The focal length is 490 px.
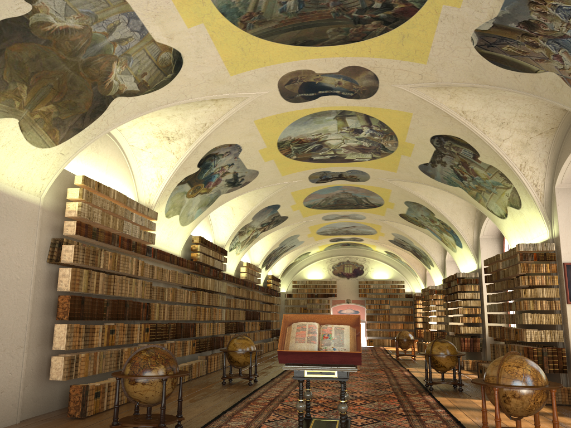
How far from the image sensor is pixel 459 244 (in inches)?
848

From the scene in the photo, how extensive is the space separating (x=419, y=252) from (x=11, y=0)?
86.7 feet

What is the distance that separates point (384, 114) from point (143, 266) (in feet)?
24.9

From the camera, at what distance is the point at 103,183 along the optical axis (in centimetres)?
1229

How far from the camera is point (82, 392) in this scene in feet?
30.7

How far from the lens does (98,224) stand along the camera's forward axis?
35.7 ft

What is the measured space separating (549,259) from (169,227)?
35.7 ft

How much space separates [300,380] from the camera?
7554 mm

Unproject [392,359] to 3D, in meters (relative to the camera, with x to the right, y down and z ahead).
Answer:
(5.17, 6.58, 23.92)

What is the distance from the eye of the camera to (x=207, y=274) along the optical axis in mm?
18720

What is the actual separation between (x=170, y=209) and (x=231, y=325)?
28.0 ft

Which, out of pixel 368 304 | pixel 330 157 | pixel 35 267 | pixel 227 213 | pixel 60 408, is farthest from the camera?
pixel 368 304

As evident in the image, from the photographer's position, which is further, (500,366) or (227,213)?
(227,213)

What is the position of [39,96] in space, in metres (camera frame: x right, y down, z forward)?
(-4.21, -2.18, 8.45)

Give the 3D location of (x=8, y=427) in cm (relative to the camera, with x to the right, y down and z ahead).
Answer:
(-483, 354, 860)

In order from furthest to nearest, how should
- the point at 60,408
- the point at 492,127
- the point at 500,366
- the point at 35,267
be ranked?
the point at 492,127
the point at 60,408
the point at 35,267
the point at 500,366

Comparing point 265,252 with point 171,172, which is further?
point 265,252

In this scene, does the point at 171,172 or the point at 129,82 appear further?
the point at 171,172

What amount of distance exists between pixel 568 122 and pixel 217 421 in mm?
10230

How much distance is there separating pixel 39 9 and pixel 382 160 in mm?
12167

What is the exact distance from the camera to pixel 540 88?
935cm

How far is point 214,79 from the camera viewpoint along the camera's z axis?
1094cm

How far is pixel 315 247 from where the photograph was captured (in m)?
36.5
